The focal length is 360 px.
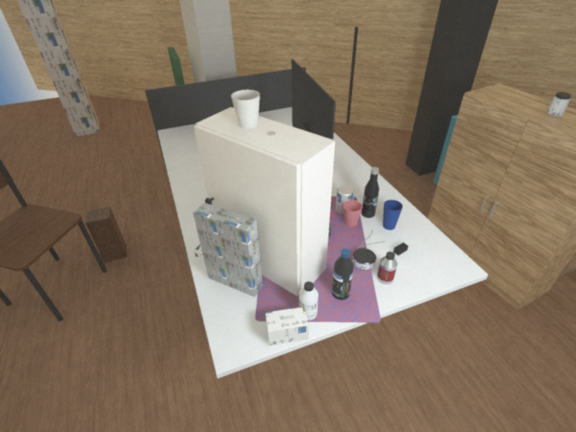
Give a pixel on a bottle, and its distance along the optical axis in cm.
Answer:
[343, 276], 115.2 cm

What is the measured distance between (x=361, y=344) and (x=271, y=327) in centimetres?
101.3

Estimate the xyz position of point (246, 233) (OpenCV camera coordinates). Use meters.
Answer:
(-0.121, 0.052, 1.058)

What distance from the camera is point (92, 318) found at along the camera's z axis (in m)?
2.068

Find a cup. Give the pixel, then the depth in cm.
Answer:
(391, 215), 144.4 cm

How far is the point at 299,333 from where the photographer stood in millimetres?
1091

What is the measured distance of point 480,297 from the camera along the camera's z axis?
2.134 metres

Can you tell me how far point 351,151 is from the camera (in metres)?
2.014

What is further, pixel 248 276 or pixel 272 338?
pixel 248 276

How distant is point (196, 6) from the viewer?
2.189 metres

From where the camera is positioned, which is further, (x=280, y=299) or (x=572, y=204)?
(x=572, y=204)

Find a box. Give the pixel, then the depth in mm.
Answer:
(230,248), 1140 mm

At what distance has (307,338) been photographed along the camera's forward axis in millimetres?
1112

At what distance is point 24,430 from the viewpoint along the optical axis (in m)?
1.617

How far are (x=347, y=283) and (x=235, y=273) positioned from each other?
37.1cm

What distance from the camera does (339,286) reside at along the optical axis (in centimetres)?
118.9

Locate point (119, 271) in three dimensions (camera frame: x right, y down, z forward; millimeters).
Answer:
(-1094, 362, 2341)

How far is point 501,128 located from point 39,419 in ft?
8.503

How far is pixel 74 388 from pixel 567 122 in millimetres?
2630

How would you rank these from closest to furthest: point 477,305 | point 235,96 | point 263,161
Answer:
point 263,161, point 235,96, point 477,305
